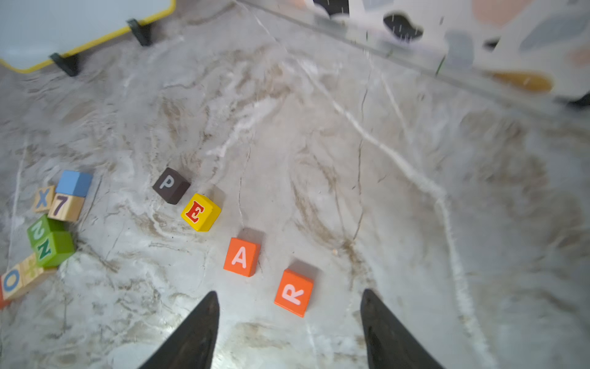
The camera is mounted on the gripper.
Query: Sliding the camera sideways to centre the cube near <201, 212>, which way should it move, right or left?
Result: Left
Query: To push the block near <171, 186> aside, should the gripper travel along the right or left part of the frame?
Result: Left
